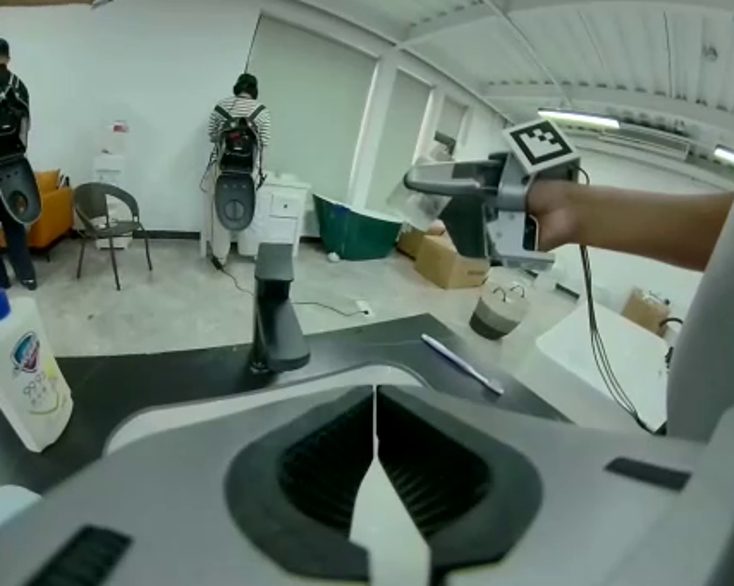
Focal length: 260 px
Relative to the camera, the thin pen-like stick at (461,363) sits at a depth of 42.7 cm.
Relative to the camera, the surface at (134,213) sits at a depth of 155.2 cm.
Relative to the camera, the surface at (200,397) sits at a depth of 27.8 cm.
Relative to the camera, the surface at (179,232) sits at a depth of 233.5 cm.
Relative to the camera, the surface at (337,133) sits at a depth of 279.1 cm.
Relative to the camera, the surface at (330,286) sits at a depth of 228.7 cm.
